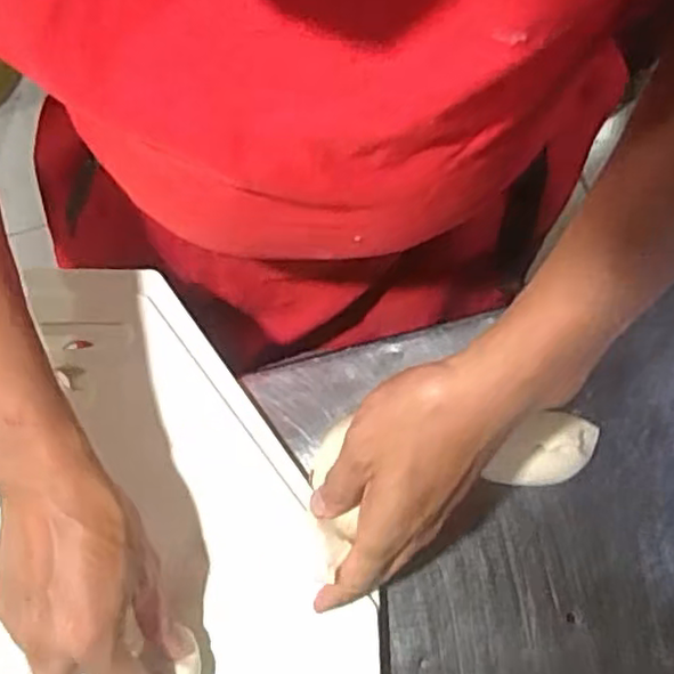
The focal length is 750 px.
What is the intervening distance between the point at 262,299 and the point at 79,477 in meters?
0.305

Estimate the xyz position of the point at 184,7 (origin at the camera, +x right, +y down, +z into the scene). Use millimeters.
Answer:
(-59, -120, 295)

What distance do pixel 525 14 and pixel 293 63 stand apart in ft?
0.280

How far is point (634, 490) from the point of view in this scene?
0.539 meters

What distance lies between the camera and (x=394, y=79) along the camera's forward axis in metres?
0.317

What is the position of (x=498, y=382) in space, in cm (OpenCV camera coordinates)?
(7.3, 2.3, 35.9)

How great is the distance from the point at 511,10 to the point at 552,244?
10.8cm

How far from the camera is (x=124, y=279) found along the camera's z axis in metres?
0.522

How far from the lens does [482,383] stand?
36.0 cm

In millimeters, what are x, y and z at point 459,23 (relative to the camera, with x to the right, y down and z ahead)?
(42, -111, 299)

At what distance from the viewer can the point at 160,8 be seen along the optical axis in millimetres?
293

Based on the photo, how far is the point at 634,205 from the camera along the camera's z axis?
0.345m

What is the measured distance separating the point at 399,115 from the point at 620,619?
1.220ft

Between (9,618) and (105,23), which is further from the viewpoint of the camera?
(9,618)

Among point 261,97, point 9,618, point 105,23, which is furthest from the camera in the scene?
point 9,618

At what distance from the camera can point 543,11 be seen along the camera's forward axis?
0.954 ft

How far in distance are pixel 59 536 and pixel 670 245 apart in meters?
0.315

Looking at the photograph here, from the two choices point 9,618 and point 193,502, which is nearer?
point 9,618

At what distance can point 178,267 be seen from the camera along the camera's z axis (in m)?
0.591

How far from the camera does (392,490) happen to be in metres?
0.371

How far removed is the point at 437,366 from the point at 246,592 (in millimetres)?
207

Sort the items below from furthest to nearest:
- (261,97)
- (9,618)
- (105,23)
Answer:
(9,618) > (261,97) > (105,23)

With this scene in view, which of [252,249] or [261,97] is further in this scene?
[252,249]
